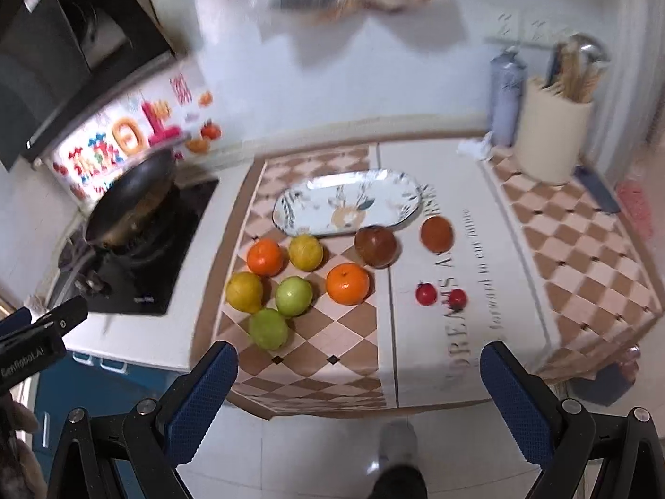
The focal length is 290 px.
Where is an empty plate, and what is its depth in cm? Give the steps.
Position in the image: (314, 204)
Opposite edges: (272, 213), (420, 194)
Size in the image = √((420 - 272)² + (213 - 194)²) = 149 px
Physical size ≈ 27.8 cm
Distance from the camera = focal length · physical size / size in the image = 290 · 27.8 / 149 = 54.1 cm
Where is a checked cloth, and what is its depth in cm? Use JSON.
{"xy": [574, 241], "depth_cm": 42.7}
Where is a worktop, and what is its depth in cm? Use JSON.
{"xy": [181, 327], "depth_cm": 44.3}
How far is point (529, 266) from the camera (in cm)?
41.5
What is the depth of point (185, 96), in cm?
55.2
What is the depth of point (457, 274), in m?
0.430
